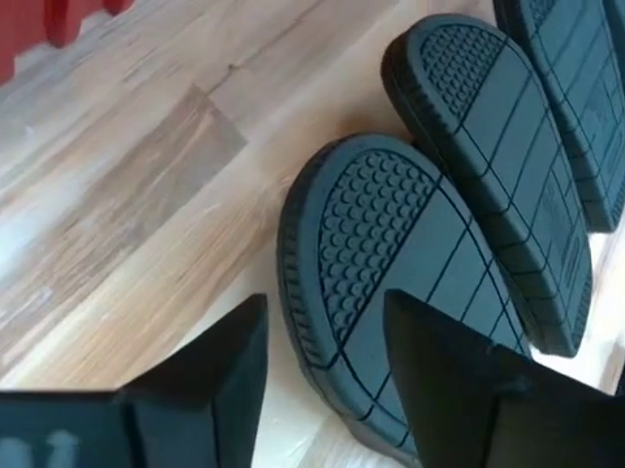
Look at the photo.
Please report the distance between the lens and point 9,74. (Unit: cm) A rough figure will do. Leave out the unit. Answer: 16
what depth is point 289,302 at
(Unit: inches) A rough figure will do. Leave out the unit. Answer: 6
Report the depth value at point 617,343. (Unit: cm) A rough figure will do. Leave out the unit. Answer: 37
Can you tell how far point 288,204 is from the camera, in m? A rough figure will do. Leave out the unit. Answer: 0.15
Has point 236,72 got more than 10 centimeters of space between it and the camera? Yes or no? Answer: yes
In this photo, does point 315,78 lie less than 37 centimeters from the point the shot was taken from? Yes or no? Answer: yes
